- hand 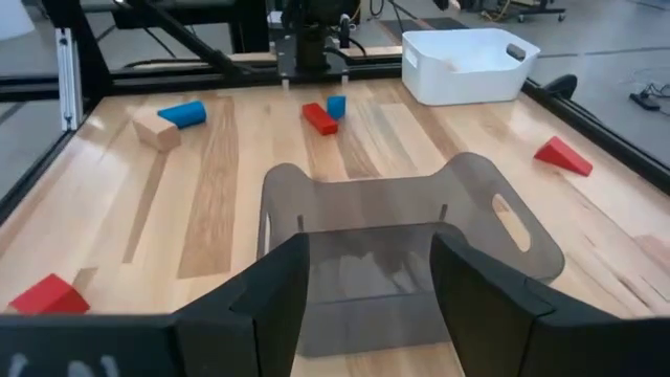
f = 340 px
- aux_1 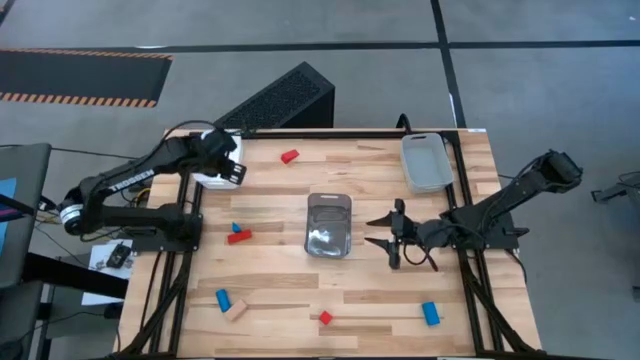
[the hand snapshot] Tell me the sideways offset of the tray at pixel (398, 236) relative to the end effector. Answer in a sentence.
The TCP must translate sideways to align with the tray at pixel (398, 236), by 1.9 inches to the right.
